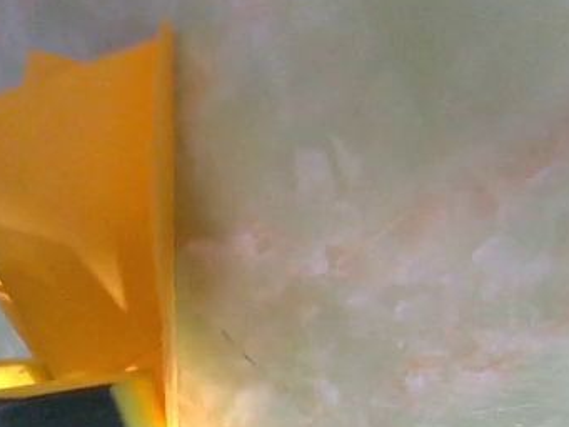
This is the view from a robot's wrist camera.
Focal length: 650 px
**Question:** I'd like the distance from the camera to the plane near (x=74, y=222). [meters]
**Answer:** About 0.239 meters.

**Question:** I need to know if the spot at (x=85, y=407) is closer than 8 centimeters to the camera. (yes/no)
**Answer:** No.

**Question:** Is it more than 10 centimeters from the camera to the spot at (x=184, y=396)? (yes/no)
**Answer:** Yes.

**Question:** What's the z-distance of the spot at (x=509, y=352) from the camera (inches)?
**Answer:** About 6.1 inches.

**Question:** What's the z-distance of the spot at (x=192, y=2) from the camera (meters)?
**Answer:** About 0.218 meters.

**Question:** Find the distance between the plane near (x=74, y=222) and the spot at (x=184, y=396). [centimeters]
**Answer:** About 7.5 centimeters.

